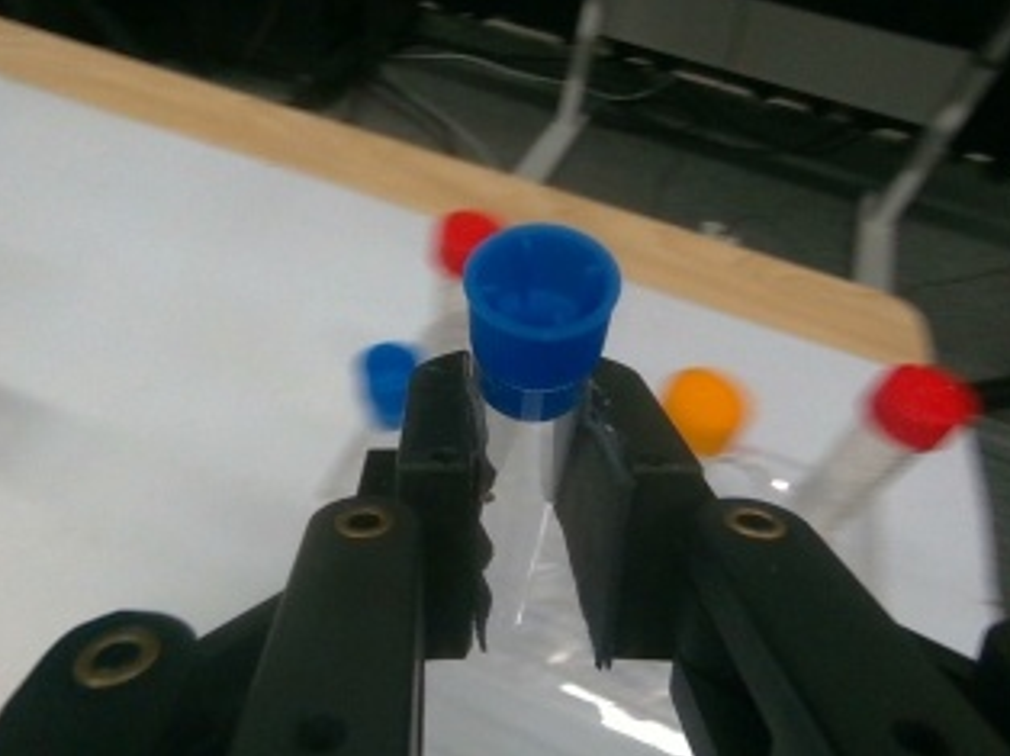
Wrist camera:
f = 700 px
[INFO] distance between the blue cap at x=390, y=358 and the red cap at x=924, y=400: 130 mm
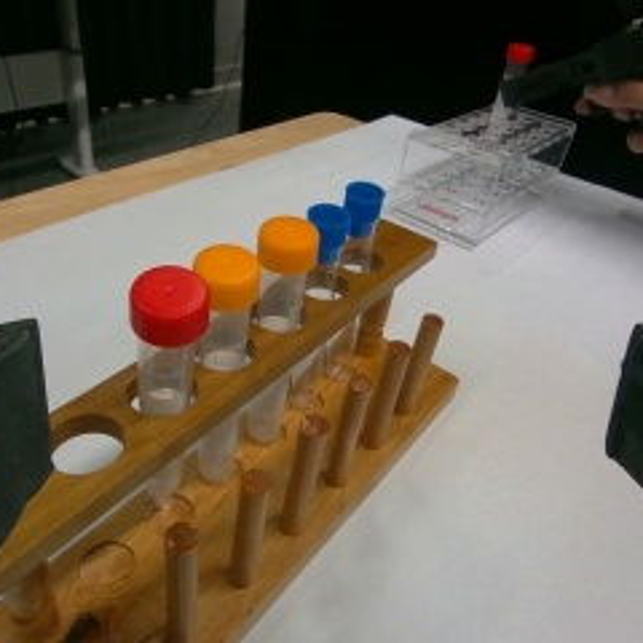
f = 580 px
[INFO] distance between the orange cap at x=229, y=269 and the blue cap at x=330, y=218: 60 mm
